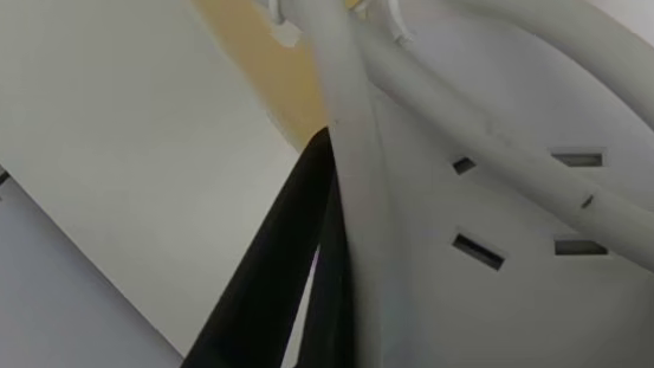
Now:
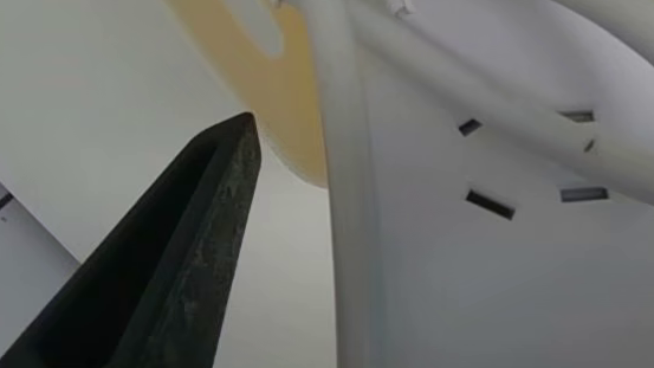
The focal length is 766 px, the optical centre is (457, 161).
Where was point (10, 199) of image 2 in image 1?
[6, 178]
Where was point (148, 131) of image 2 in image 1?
[148, 114]
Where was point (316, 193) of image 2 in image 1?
hidden
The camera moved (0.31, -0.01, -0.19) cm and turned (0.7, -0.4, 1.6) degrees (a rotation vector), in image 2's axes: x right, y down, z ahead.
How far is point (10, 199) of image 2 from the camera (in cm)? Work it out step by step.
Same point in image 1: (6, 178)
Lens distortion: small
With the camera's turn undone = (6, 178) rotated by (-0.7, 0.4, -1.6) degrees = (14, 200)
Disparity in x = 14 - 10 = 4 px, too small to triangulate
Depth by eye ≈ 35.1 cm
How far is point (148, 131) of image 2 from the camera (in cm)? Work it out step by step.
Same point in image 1: (148, 114)
Lens distortion: small
With the camera's turn undone = (148, 114) rotated by (-0.7, 0.4, -1.6) degrees = (153, 132)
Disparity in x = 153 - 148 = 5 px, too small to triangulate
Depth by eye ≈ 32.6 cm
